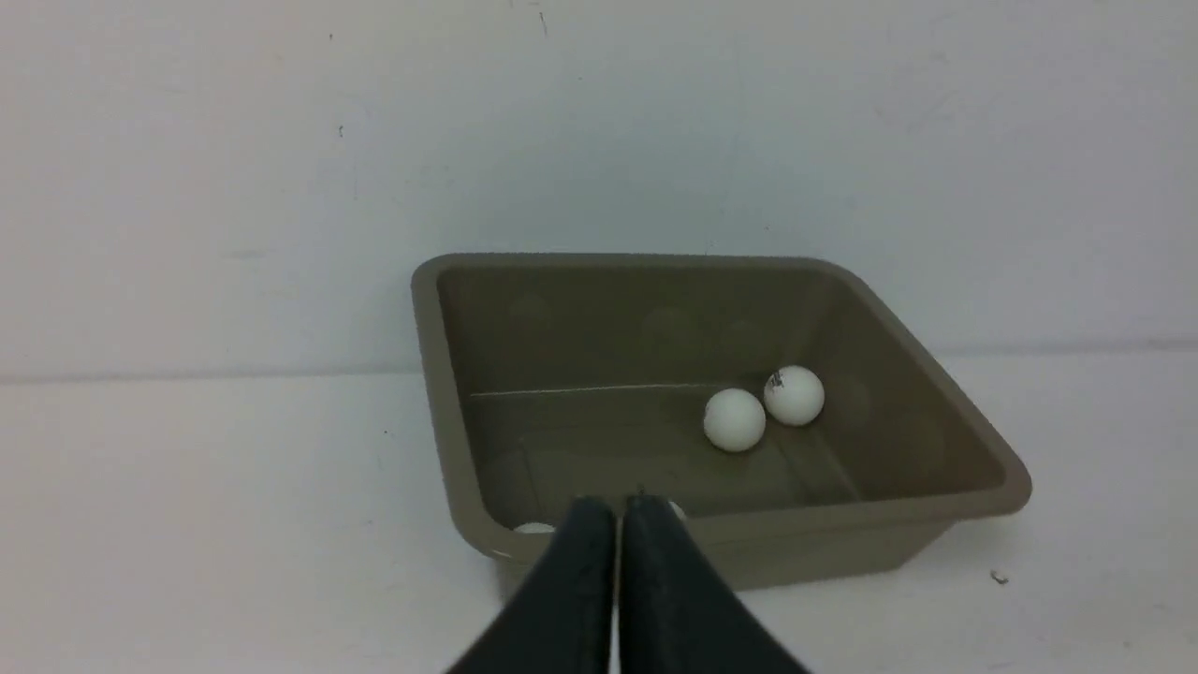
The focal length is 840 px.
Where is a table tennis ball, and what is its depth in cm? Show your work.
Pixel: (734, 415)
Edge pixels: (734, 388), (734, 451)
Apparent size = 451 − 388 = 63 px
Physical size ≈ 4.1 cm
Depth = focal length × physical size / apparent size = 840 × 4.1 / 63 = 54.7 cm
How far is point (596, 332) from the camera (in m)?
0.538
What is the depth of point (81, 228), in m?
0.438
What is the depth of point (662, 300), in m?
0.539
